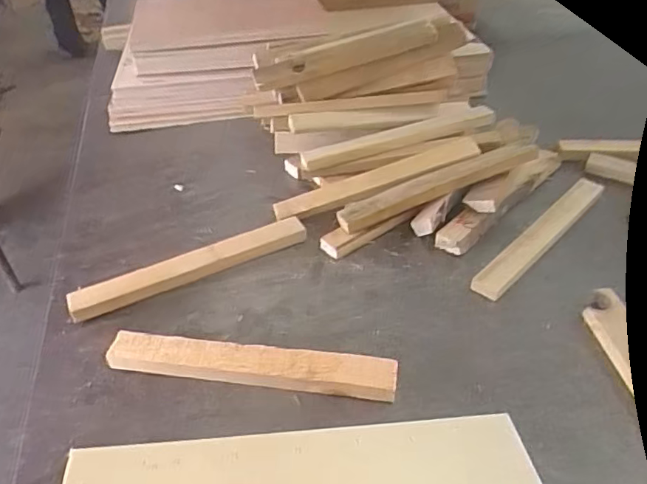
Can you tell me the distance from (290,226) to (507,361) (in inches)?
12.32

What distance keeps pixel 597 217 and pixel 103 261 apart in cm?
65.9

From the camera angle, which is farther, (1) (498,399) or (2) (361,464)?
(1) (498,399)

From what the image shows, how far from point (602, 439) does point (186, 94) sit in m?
0.863

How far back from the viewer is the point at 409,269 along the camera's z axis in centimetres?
68.1

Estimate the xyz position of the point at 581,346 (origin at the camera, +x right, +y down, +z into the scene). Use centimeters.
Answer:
(26.9, 10.9, 58.3)

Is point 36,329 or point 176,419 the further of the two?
point 36,329

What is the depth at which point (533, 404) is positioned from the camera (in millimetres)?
529

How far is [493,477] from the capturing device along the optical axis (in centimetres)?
44.0

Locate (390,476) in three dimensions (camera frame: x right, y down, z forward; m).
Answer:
(0.052, 0.183, 0.435)

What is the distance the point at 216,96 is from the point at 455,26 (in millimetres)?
434

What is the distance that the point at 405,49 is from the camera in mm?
893

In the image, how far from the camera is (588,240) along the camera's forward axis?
0.729 m

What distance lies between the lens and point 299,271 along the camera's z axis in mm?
682

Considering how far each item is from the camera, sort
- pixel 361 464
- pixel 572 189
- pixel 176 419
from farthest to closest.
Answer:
pixel 572 189, pixel 176 419, pixel 361 464

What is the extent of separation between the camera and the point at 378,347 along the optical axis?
58.5cm

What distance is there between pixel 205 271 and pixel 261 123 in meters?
0.368

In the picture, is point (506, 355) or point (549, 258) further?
point (549, 258)

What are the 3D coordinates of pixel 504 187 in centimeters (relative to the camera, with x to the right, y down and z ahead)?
(24.6, -7.5, 76.3)

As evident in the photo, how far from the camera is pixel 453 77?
923 millimetres

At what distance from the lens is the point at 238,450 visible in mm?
445

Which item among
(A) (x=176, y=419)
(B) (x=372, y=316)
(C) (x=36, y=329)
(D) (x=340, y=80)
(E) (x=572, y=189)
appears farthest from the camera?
(C) (x=36, y=329)

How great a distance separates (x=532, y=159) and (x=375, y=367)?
0.428 metres
